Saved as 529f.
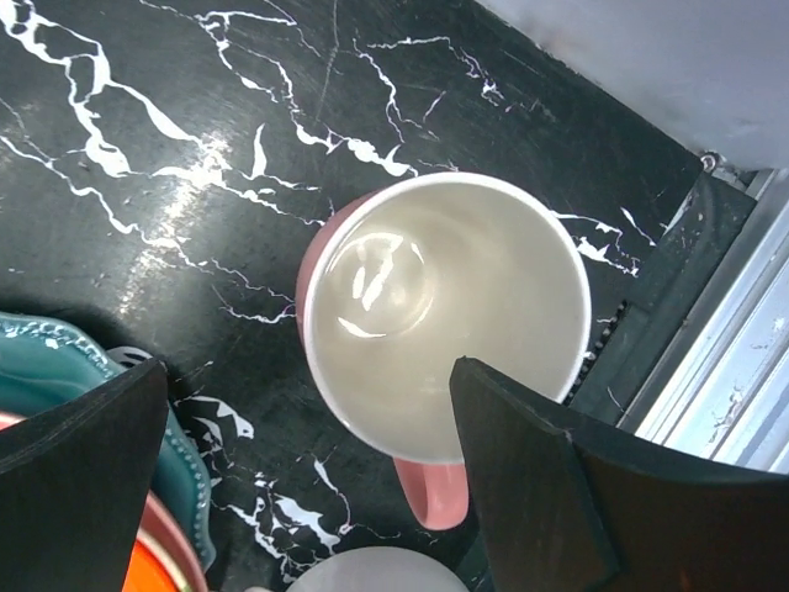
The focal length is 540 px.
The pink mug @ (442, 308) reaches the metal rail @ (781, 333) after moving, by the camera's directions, 187 mm right, 13 mm down and 44 mm forward.
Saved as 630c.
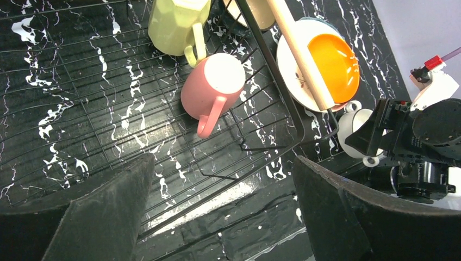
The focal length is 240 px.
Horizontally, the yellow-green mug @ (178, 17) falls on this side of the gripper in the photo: left
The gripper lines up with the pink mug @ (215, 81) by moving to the left.
